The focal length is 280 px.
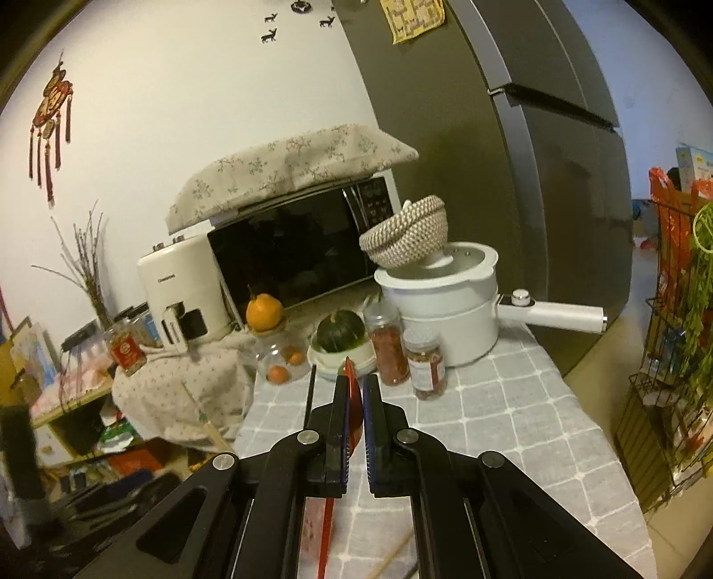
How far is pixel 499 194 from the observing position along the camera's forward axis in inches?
20.20

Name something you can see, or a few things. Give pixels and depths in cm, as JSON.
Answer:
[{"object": "microwave", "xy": [293, 250], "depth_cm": 60.1}]

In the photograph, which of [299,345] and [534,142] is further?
[299,345]

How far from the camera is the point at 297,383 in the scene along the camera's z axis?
561 mm

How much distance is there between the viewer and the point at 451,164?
0.619 meters

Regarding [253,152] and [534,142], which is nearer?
[534,142]

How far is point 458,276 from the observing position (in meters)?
0.395

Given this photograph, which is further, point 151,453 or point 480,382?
point 151,453

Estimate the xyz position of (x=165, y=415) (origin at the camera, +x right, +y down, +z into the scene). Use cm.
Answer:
(-53.9, 28.5, 59.1)

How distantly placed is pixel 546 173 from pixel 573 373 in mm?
653

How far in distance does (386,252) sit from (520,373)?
1.035 feet

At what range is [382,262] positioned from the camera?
0.485 metres

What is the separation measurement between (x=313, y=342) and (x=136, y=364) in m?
0.571

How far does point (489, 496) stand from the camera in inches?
2.02

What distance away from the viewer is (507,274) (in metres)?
0.594

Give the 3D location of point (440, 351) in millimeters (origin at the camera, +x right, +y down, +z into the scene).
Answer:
(124, 57, 403)

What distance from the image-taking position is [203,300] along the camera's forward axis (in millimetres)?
631

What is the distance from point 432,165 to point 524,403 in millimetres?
664
